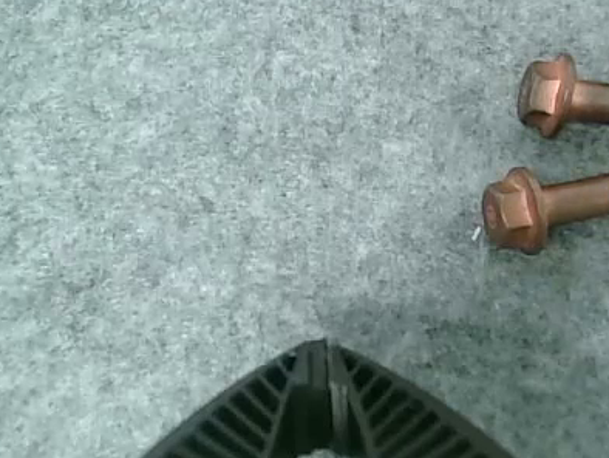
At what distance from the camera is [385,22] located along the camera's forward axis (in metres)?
0.192

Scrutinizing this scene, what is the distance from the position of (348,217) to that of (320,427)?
0.067 meters

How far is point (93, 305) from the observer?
17.2 centimetres

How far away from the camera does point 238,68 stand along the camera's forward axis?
0.191m

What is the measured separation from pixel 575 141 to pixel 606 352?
0.178 feet

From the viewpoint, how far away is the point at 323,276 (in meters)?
0.169

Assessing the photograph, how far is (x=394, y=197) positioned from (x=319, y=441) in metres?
0.073

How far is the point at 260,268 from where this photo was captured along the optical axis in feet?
0.561

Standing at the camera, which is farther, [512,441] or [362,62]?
[362,62]

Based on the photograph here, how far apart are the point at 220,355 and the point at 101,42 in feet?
0.307

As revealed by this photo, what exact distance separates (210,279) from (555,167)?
0.090m

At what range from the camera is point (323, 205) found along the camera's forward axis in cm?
17.5

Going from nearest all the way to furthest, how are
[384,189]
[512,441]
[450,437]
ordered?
[450,437], [512,441], [384,189]

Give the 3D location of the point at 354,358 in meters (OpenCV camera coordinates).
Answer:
(0.009, 0.023, 0.125)

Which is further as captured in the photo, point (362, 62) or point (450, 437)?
point (362, 62)

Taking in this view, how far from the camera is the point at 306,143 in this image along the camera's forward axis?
181mm

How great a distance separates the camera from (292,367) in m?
0.127

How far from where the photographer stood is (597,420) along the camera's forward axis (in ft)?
0.495

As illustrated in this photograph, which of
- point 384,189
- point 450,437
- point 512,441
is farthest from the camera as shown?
point 384,189

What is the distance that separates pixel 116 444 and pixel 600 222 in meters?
0.125

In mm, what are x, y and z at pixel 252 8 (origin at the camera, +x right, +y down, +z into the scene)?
(-14, -61, 197)

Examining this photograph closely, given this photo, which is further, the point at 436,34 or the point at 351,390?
the point at 436,34

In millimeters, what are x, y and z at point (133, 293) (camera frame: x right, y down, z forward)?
(-41, 15, 172)
